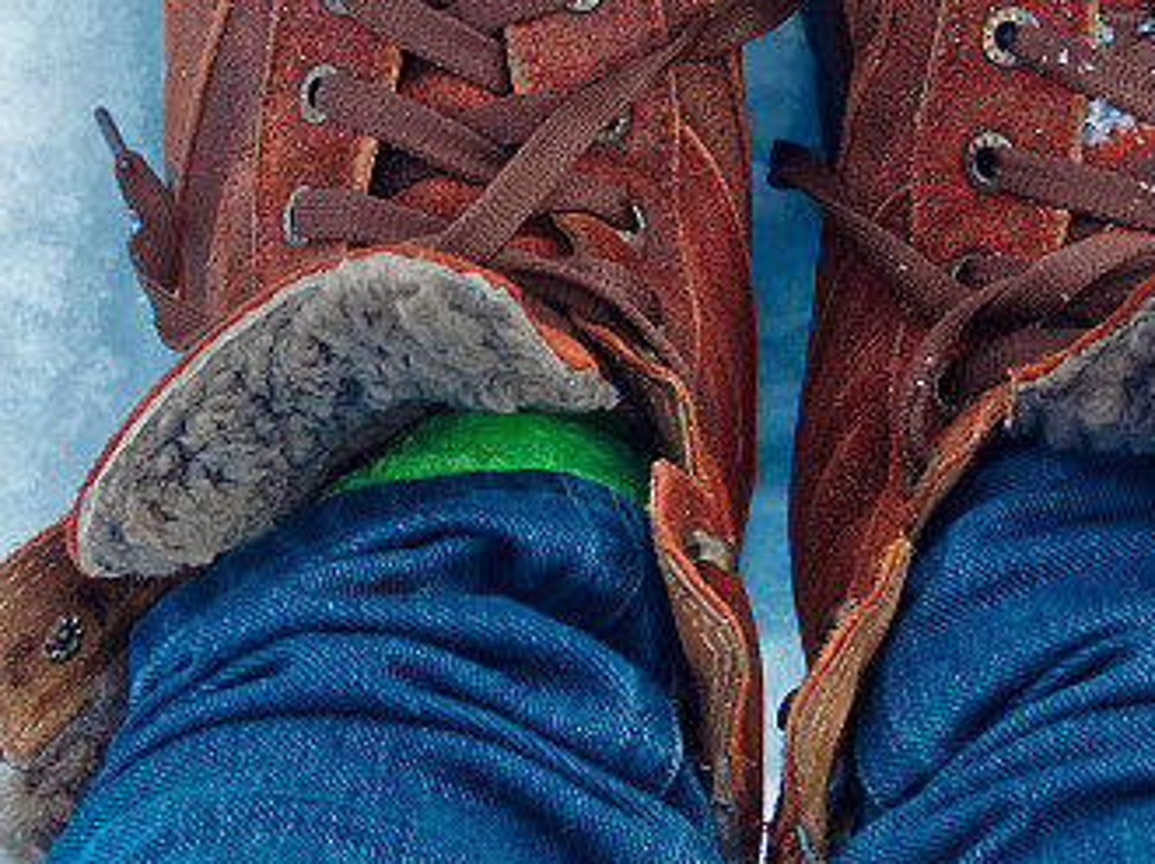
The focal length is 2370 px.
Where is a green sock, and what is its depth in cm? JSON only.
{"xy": [505, 452], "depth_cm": 38.0}
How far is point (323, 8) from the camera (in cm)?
45.4
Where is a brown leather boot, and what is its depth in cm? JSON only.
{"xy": [1100, 22], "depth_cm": 45.8}
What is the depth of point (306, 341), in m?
0.36
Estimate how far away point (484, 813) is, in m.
0.34
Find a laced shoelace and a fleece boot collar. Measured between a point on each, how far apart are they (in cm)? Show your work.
Laced shoelace: at (481, 138), depth ≈ 43.9 cm
Fleece boot collar: at (232, 491), depth ≈ 36.1 cm
Difference across the image ≈ 6.1 cm
Depth difference = 43.9 - 36.1 = 7.8 cm
Straight-line distance = sqrt(difference across the image^2 + depth difference^2) = sqrt(6.1^2 + 7.8^2) = 9.9 cm
